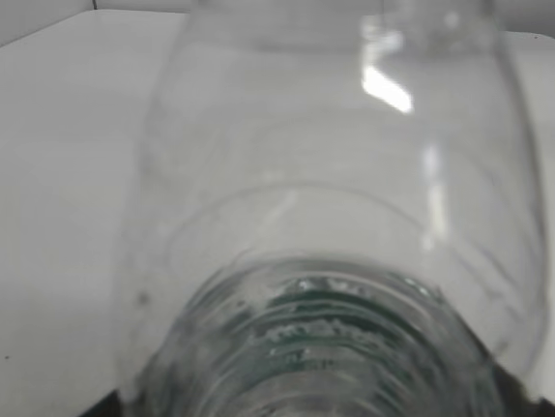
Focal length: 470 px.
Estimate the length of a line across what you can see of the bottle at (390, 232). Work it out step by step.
True span ~ 21.8 cm
Edges: (124, 232), (544, 232)
Apparent span = 544 - 124 = 420 px
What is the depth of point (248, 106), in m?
0.362
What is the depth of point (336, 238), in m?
0.240
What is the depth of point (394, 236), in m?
0.240
